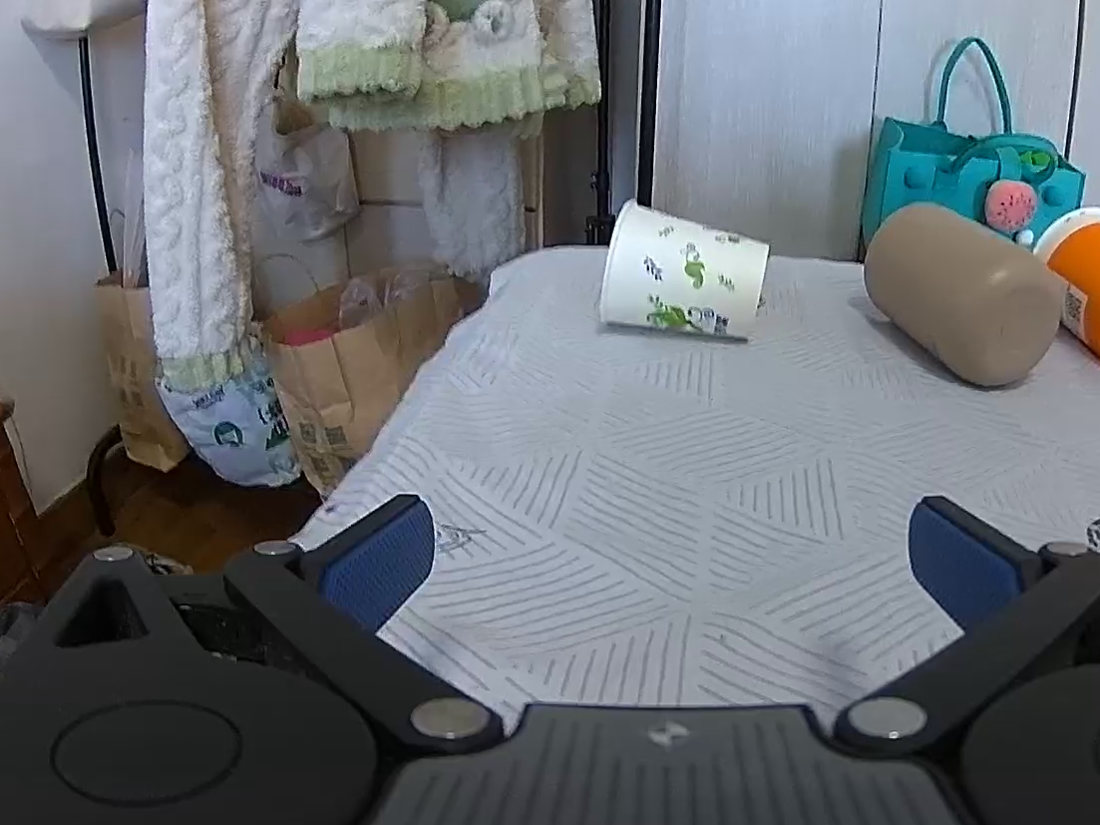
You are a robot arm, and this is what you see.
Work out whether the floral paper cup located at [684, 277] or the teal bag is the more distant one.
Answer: The teal bag, it's more distant.
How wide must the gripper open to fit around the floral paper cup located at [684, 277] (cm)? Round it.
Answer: About 8 cm.
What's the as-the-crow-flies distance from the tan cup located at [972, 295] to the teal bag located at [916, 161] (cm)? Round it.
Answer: 60 cm or so.
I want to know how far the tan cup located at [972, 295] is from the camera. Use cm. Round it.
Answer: Approximately 34 cm.
